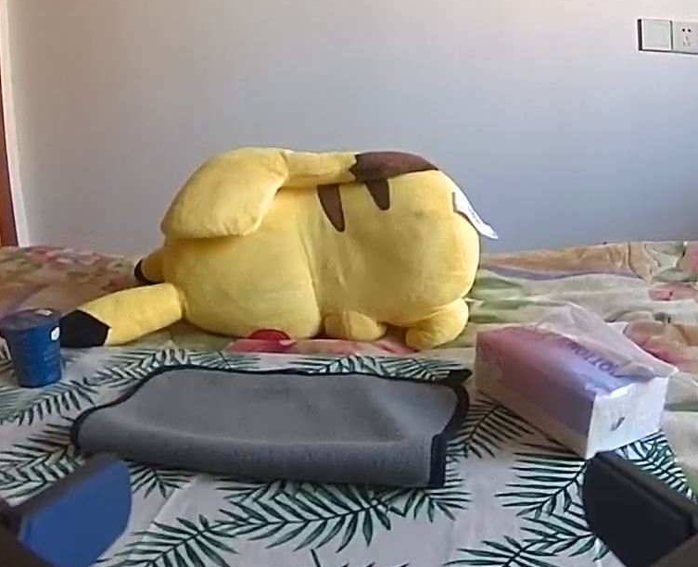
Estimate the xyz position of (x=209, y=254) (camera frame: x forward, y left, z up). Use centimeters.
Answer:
(76.0, 15.7, 3.3)

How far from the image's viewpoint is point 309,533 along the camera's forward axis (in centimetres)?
40.4

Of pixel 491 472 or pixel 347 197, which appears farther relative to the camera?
pixel 347 197

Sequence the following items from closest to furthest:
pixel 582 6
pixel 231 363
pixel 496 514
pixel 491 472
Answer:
pixel 496 514, pixel 491 472, pixel 231 363, pixel 582 6

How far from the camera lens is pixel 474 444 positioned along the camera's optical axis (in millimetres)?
506

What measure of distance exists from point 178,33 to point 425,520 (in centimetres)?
164.4

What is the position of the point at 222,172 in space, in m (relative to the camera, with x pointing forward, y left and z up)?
(0.773, 0.145, 0.127)

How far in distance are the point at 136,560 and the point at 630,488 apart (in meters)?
0.346

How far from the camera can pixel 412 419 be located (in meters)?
0.519

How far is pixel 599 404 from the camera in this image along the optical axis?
18.07 inches

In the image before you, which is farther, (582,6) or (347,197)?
(582,6)

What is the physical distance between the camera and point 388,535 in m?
0.399

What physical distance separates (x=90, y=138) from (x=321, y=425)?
1.628 meters

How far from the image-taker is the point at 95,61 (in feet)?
5.911

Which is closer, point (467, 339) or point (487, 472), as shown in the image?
point (487, 472)

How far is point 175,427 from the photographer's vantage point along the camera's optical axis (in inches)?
20.15

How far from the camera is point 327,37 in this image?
168.1 centimetres

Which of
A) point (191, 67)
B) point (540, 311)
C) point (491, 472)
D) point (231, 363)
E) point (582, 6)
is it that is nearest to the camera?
point (491, 472)

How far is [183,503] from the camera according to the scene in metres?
0.436

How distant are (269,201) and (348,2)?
107.9 cm

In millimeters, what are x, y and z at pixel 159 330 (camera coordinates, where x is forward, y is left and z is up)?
(773, 218, -53)

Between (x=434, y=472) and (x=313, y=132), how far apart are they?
143.1cm

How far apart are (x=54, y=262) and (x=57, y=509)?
1047mm
